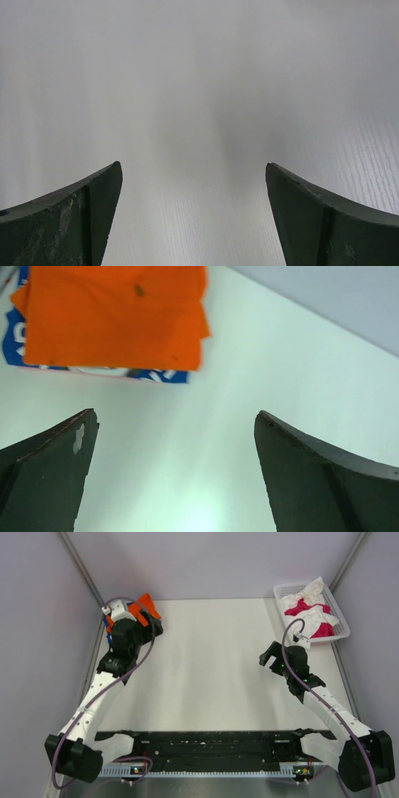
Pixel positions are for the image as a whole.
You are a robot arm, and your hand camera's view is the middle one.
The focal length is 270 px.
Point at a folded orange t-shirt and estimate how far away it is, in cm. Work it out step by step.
Location: (113, 302)
Endpoints: (12, 302), (202, 302)
Size in pixels = 202 − 12 = 190 px
Physical size ≈ 24.8 cm
Distance from the camera = focal length × physical size ÷ size in pixels = 270 × 24.8 ÷ 190 = 35.2 cm
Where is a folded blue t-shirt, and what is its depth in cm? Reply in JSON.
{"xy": [14, 339], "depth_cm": 33.3}
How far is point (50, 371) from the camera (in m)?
0.383
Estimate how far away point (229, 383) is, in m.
0.439
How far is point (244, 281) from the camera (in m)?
0.483
